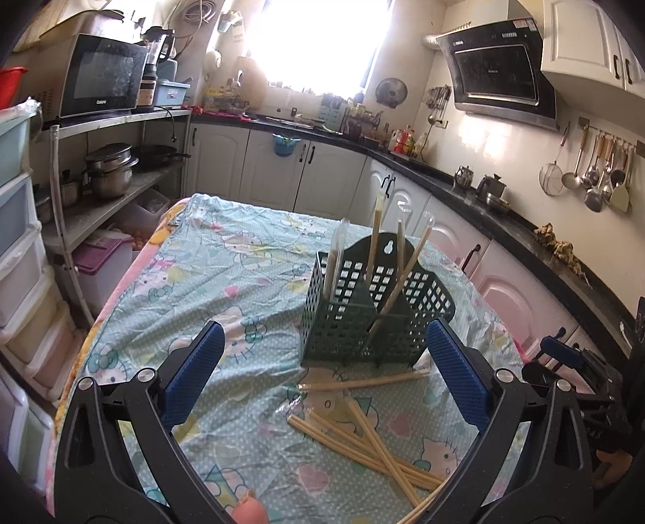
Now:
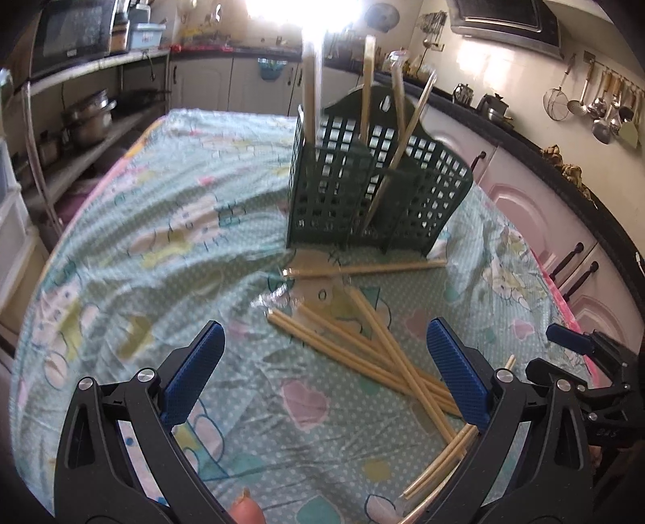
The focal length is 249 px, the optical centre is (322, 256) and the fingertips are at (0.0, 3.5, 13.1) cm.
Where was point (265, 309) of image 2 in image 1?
[285, 414]
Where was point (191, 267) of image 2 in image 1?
[228, 379]
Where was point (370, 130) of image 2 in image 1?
[374, 268]
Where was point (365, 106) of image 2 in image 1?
[372, 251]
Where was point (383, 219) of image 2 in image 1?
[380, 343]
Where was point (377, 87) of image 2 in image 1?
[383, 234]
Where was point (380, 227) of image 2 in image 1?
[377, 347]
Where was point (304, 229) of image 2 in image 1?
[316, 352]
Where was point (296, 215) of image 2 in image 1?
[311, 343]
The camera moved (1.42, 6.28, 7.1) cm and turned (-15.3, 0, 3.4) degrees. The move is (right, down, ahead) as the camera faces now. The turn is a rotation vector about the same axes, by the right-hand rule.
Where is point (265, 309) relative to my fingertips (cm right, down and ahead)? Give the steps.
In image 1: (285, 414)
Lens distortion: too large to triangulate
Depth ≈ 18.9 cm
Right of the camera ≈ -4.5 cm
Down from the camera ≈ 4.1 cm
From the fingertips = (right, down, depth) - fingertips = (-4.5, 4.1, 18.9) - (0.0, 3.5, 13.1) = (-4.5, 0.6, 5.8) cm
Between the fingers? no
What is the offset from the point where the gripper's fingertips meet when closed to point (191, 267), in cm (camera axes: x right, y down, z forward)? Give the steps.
In image 1: (228, 379)
Lens distortion: large, but it has little effect on this depth
With the camera's turn undone = (228, 379) rotated by (15.3, 0, -3.4) degrees = (241, 309)
Shift in x = 241 - 191 = 50 px
Pixels from centre = 241 - 322 = -81 px
Depth = (focal length * move right - pixels from centre * move ahead) / shift = (249 * 1.42 - (-81) * 7.1) / 50 = (353.58 - (-575.1)) / 50 = 928.68 / 50 = 18.6 cm
Right of the camera ≈ -10.8 cm
Down from the camera ≈ 0.9 cm
From the fingertips = (right, down, depth) - fingertips = (-10.8, 0.9, 18.6) - (0.0, 3.5, 13.1) = (-10.8, -2.6, 5.5) cm
Between the fingers? no
